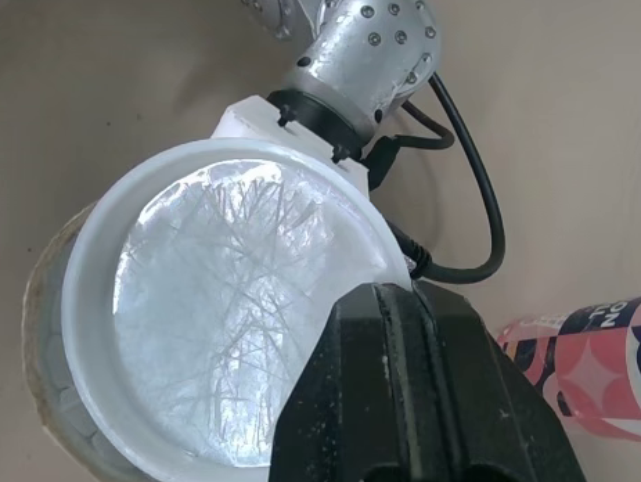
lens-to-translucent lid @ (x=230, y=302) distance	10.8 centimetres
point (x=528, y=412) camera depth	6.2 centimetres
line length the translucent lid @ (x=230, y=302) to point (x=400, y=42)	15.4 centimetres
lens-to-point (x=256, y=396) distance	10.6 centimetres
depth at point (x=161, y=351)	10.7 centimetres
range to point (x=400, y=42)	22.0 centimetres
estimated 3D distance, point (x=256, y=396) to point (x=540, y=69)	33.6 centimetres
